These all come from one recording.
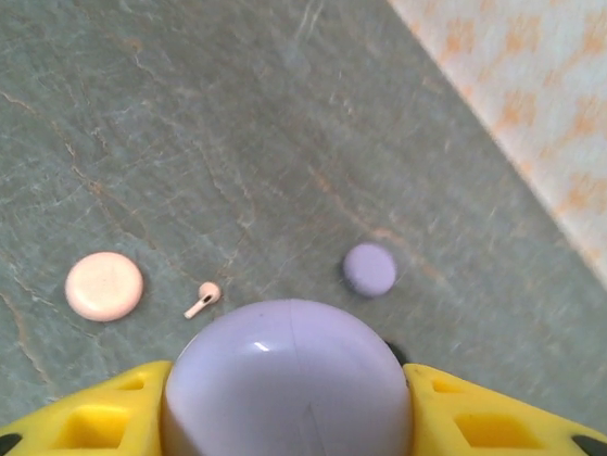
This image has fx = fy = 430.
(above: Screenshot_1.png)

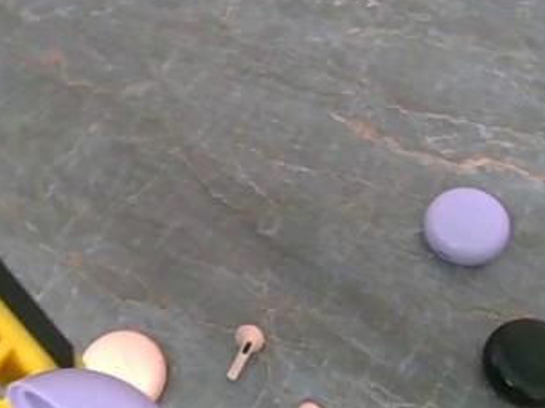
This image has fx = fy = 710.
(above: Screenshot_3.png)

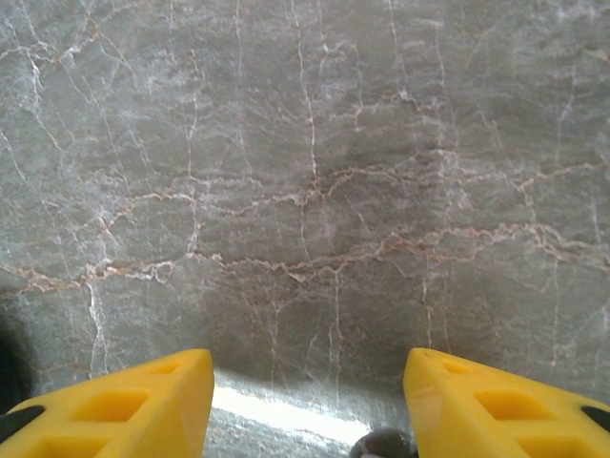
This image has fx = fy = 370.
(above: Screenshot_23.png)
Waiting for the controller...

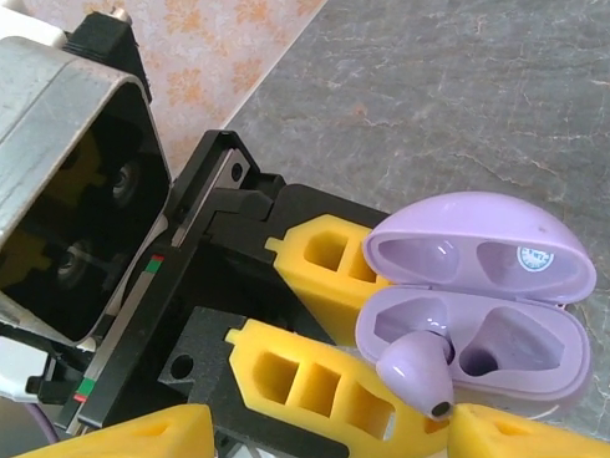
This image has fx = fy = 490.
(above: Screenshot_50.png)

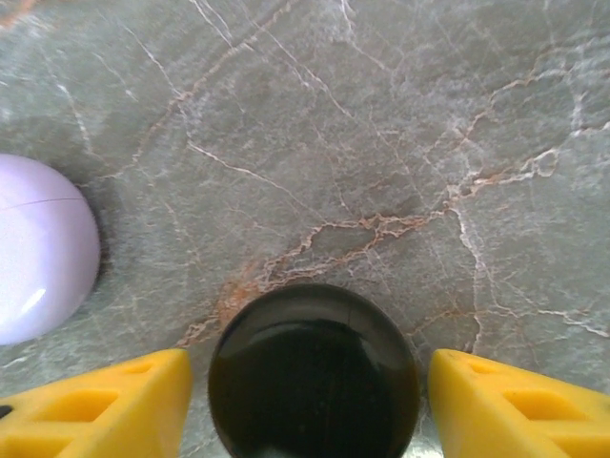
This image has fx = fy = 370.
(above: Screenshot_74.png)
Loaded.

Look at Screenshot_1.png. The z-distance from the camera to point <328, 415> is 7.1 centimetres.
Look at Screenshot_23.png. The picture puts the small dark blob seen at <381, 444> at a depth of 9.7 centimetres.
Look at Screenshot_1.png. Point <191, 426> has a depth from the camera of 6.5 centimetres.
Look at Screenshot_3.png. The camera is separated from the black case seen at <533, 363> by 37.2 centimetres.
